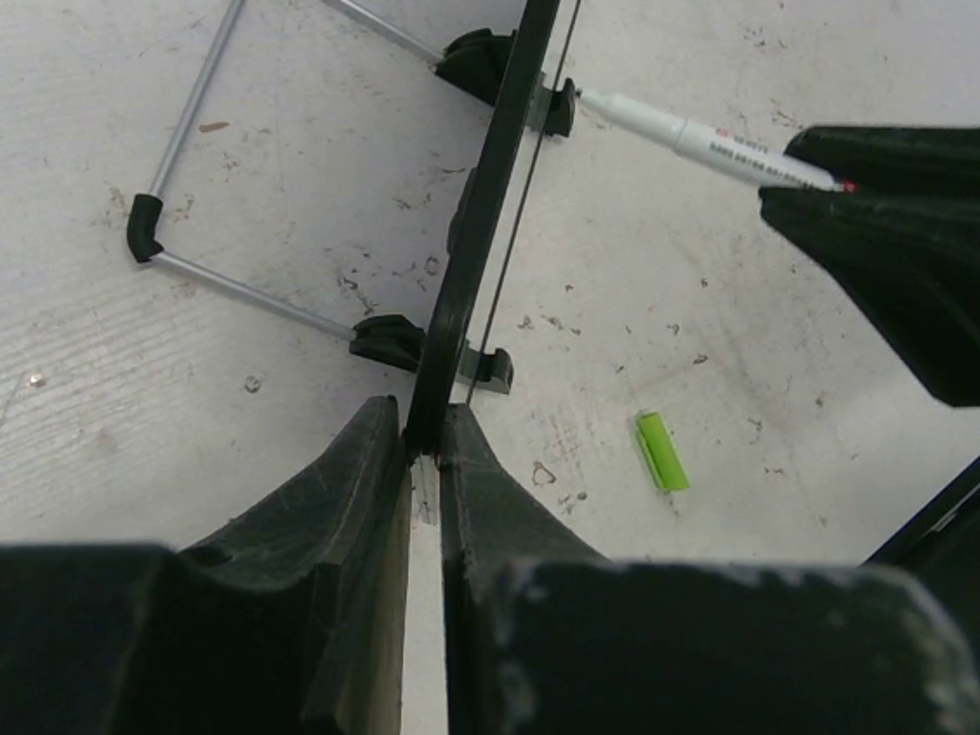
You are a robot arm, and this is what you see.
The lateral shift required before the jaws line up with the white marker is 0.07 meters right.
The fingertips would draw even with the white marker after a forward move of 0.08 meters.
